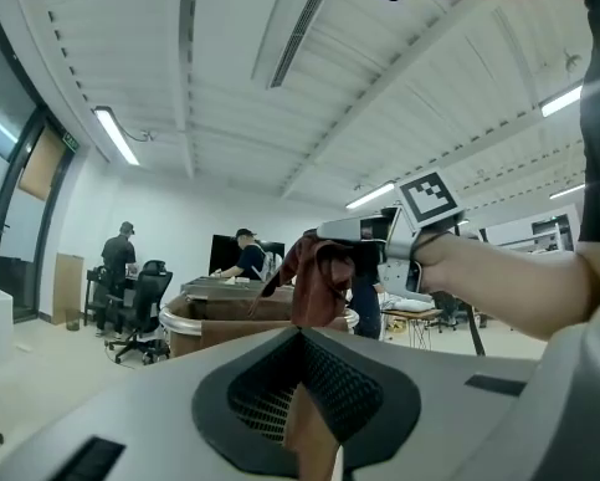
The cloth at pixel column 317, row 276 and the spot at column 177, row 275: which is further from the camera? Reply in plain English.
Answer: The spot at column 177, row 275.
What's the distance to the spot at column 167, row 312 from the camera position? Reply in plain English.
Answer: Approximately 29 cm.
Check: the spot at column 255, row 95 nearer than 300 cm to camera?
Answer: Yes.
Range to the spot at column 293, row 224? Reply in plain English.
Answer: Around 393 cm.
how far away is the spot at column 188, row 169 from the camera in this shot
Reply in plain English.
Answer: It's roughly 281 cm from the lens.
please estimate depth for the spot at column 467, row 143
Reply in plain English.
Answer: 196 cm from the camera.
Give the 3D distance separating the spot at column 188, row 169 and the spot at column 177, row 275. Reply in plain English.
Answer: It comes to 179 cm.
